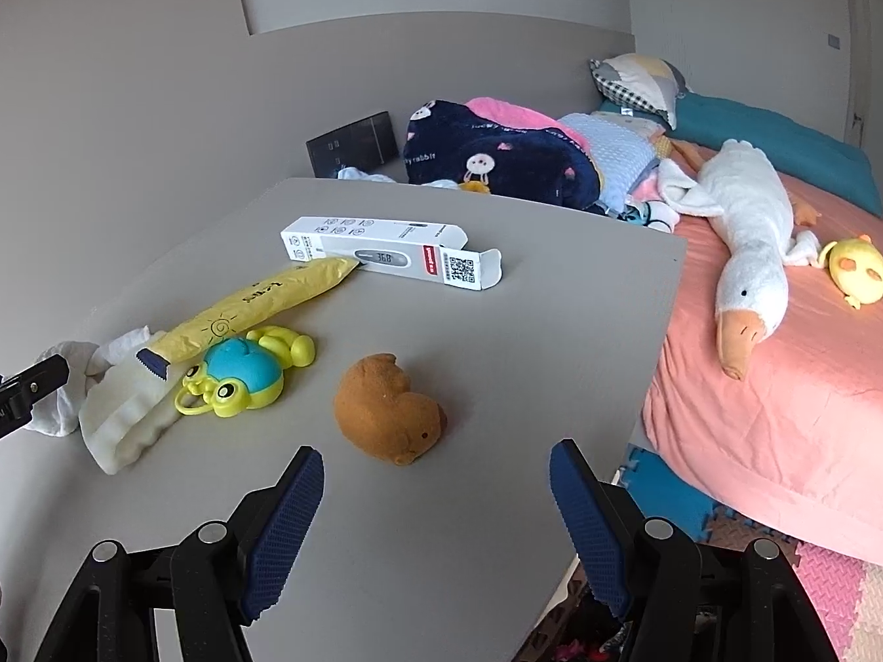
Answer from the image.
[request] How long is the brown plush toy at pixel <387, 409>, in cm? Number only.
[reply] 4.4
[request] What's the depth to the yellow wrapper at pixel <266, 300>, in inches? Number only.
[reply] 8.2
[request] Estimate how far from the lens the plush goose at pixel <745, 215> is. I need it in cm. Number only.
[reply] 62.3
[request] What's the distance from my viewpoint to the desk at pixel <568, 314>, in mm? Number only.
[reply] 211
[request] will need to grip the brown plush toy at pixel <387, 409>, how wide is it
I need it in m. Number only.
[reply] 0.031
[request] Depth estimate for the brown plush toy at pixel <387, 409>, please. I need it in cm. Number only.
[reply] 14.8
